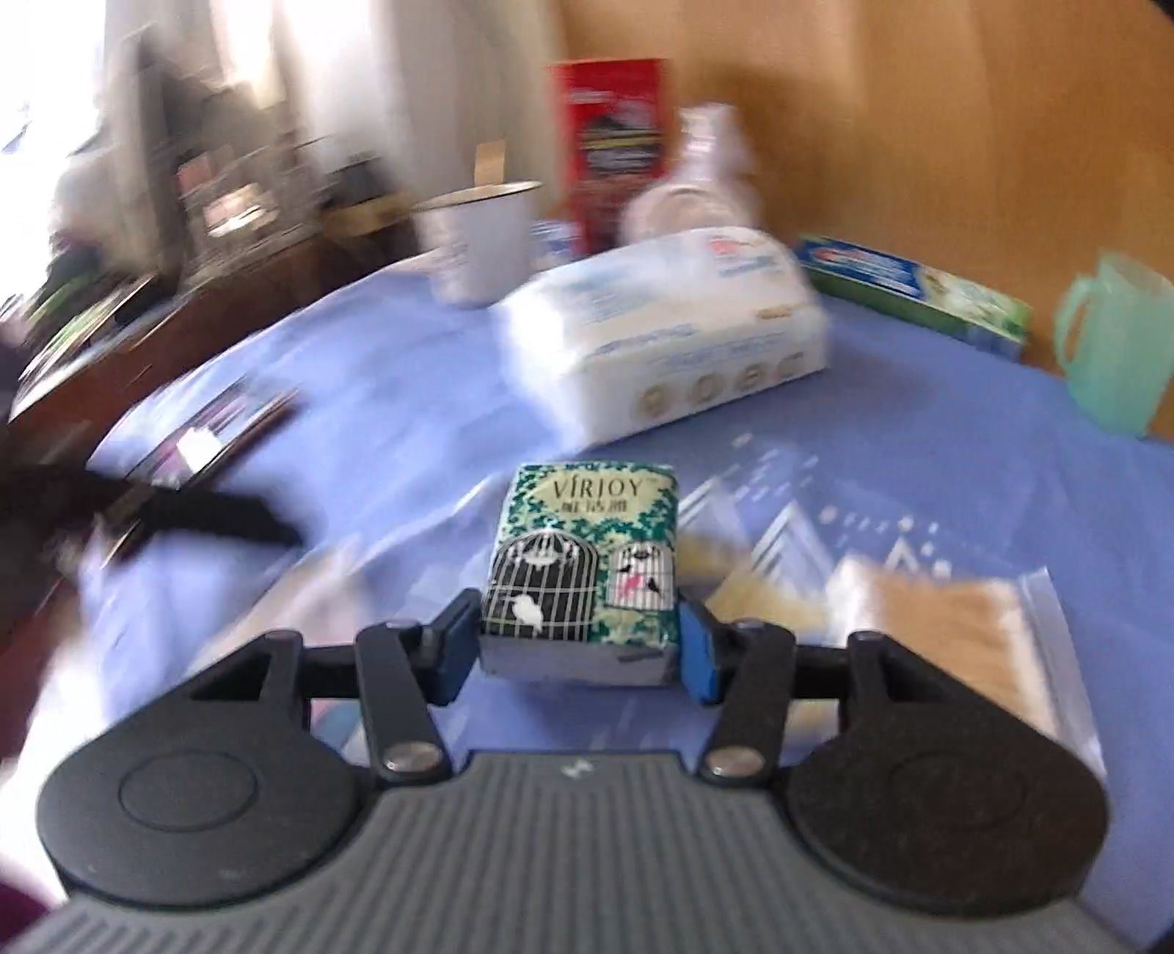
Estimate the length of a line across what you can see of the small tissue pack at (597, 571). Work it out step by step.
Real size: about 4.3 cm
Opposite edges: (492, 566), (674, 576)
Size in the image = sqrt((674 - 492)^2 + (576 - 566)^2) = 182 px
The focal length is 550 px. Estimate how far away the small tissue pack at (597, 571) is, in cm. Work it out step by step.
Depth = focal length * real size / size in the image = 550 * 4.3 / 182 = 13.0 cm
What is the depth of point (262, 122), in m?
0.611
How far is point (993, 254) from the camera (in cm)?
31.5
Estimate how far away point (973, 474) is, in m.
0.200
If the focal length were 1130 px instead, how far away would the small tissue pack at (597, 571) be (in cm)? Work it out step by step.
Depth = focal length * real size / size in the image = 1130 * 4.3 / 182 = 26.7 cm
